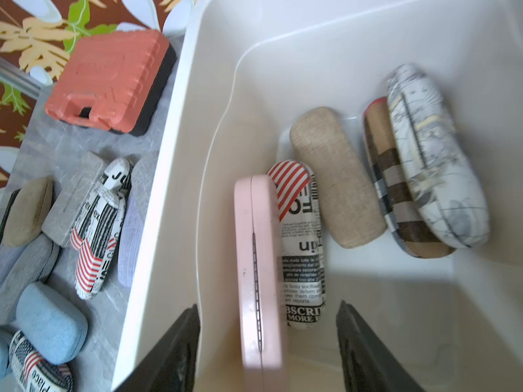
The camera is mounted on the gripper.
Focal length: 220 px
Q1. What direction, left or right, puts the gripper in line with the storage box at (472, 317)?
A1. right

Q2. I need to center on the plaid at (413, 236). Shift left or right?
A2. right

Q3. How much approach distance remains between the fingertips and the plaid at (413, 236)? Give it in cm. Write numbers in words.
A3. nine centimetres

